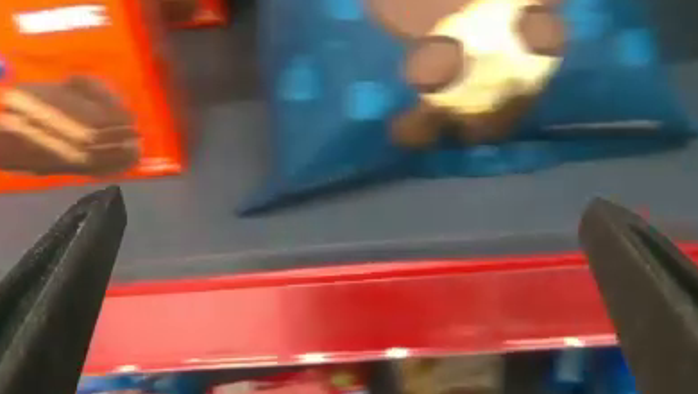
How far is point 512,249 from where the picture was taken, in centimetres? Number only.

25.0

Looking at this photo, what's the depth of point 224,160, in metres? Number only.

0.308

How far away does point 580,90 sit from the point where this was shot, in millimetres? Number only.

254

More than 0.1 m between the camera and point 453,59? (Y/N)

Y

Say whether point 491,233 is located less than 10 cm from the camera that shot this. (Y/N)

N

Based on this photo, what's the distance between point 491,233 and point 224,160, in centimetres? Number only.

14.1

